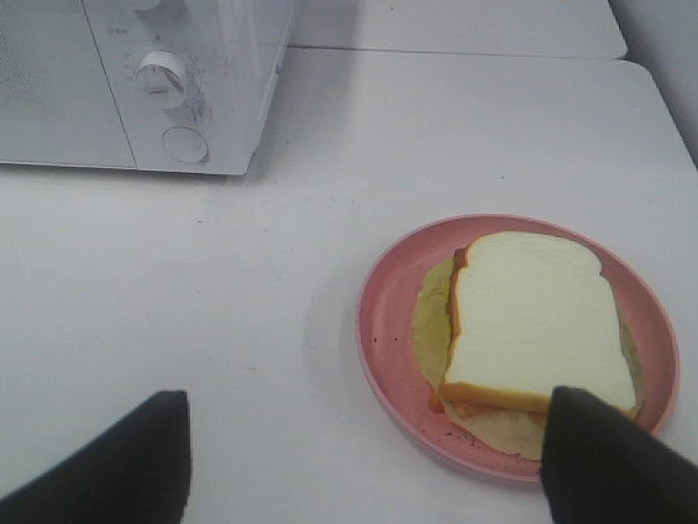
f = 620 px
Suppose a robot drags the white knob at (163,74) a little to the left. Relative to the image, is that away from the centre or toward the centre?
away from the centre
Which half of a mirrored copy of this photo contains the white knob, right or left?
right
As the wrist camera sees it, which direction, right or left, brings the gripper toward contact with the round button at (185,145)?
left
